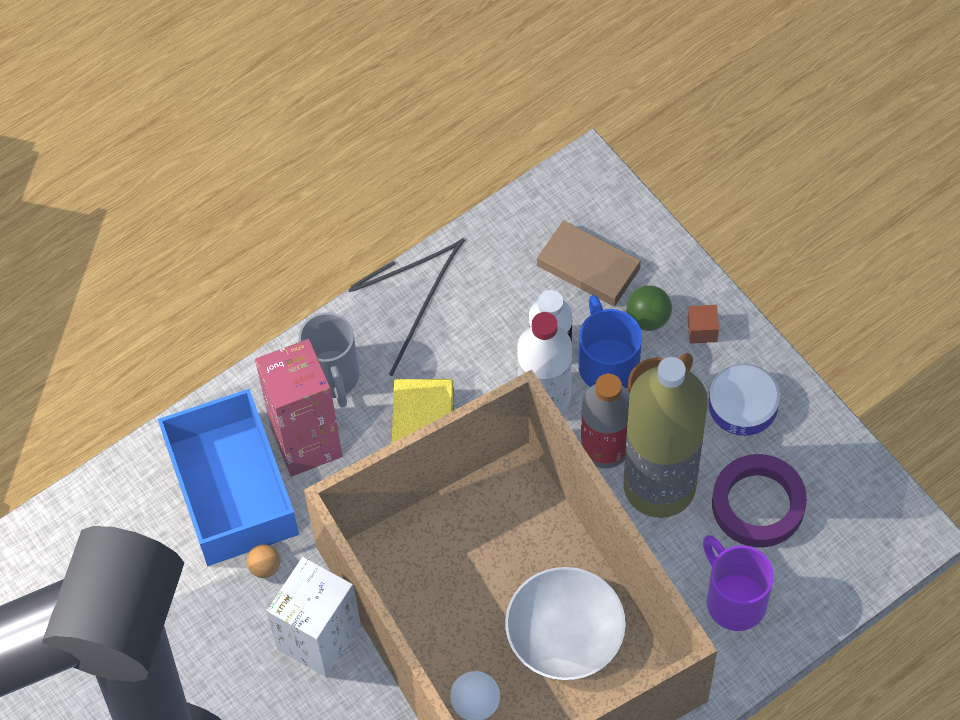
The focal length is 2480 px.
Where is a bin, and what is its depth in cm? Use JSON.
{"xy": [228, 477], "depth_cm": 300.1}
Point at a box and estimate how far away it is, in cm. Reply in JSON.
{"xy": [299, 407], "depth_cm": 285.2}
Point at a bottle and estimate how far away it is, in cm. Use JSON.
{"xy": [548, 357], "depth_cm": 289.2}
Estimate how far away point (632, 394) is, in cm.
277.7
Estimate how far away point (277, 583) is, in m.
2.940
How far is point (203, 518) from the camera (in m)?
2.977
